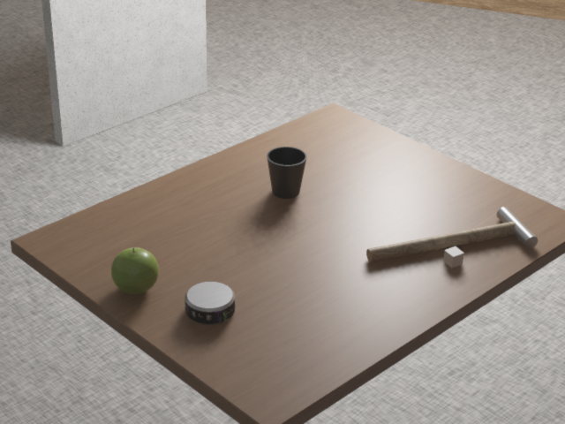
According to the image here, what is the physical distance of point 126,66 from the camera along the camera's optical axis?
3.866m

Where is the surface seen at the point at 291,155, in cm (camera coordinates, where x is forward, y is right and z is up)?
(228.5, 1.9, 11.4)

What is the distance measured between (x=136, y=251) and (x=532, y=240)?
2.419ft

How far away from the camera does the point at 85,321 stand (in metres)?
3.001

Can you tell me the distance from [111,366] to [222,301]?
102.0 cm

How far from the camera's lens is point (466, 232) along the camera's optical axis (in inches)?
83.81

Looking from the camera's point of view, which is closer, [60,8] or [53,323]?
[53,323]

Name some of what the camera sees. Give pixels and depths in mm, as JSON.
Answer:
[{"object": "cube", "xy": [453, 257], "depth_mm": 2061}, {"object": "can", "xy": [209, 303], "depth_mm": 1908}]

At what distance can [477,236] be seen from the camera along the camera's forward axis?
2131 mm

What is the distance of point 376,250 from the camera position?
6.802 ft

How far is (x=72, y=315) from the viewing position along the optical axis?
118.99 inches

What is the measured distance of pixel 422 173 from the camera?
2.367 meters

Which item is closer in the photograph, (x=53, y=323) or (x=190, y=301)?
(x=190, y=301)

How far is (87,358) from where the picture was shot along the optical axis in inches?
113.14

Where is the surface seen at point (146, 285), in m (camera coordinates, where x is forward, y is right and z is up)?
(1.955, -0.234, -0.127)

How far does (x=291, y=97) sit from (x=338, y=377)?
2.457 m

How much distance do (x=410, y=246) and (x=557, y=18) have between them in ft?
10.012
